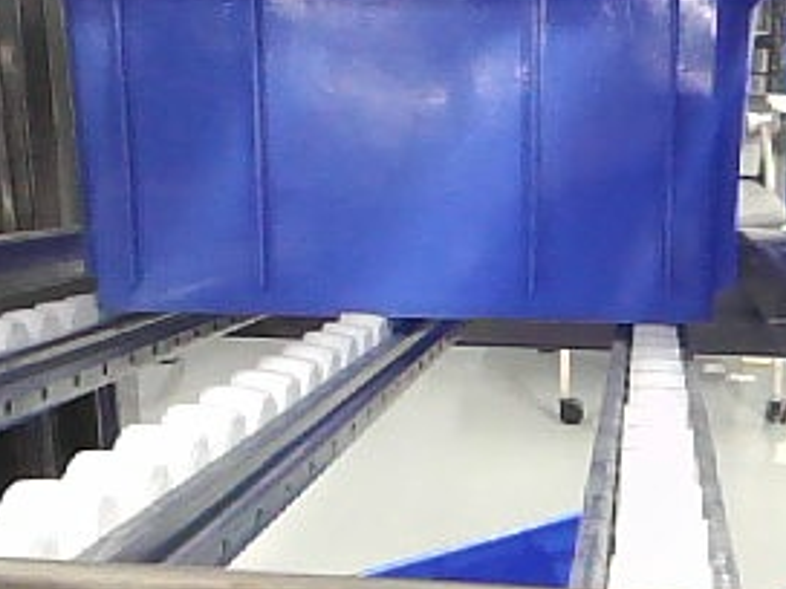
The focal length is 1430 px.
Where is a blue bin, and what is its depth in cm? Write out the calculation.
Pixel: (327, 137)
Endpoints: (81, 137), (737, 140)
Size in the image = sqrt((737 - 81)^2 + (140 - 137)^2) = 656 px
Physical size ≈ 31.9 cm
Distance from the camera = focal length * physical size / size in the image = 1430 * 31.9 / 656 = 69.5 cm
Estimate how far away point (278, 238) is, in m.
0.70
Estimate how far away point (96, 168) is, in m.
0.71
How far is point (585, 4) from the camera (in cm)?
64.9
